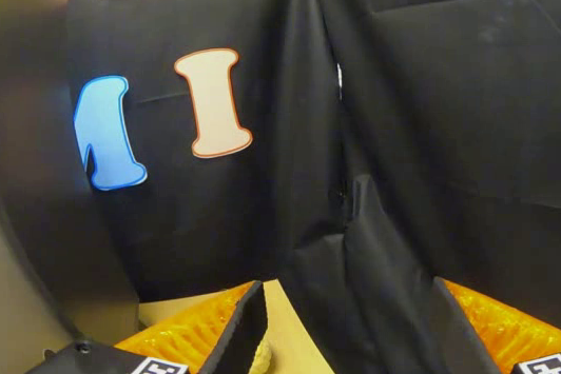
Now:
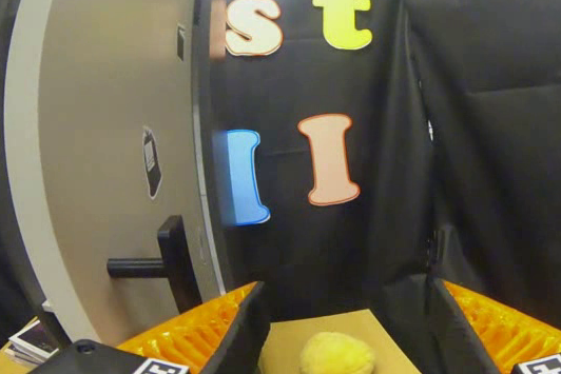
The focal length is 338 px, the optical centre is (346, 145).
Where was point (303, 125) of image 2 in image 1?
[179, 65]
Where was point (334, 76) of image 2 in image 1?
[219, 7]
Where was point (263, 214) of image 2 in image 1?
[138, 173]
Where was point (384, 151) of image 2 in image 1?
[282, 89]
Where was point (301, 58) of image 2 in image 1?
out of view
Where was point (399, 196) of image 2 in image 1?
[302, 142]
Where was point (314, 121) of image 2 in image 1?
[193, 59]
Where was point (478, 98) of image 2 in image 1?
[384, 19]
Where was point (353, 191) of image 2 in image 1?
[245, 138]
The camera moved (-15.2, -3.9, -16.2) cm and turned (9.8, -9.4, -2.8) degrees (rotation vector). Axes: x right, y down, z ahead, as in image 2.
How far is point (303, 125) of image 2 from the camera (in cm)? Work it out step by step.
Same point in image 1: (179, 65)
Lens distortion: too large to triangulate
Depth by eye ≈ 102.5 cm
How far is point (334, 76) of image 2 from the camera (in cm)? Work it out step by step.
Same point in image 1: (219, 7)
Lens distortion: too large to triangulate
Depth by eye ≈ 107.3 cm
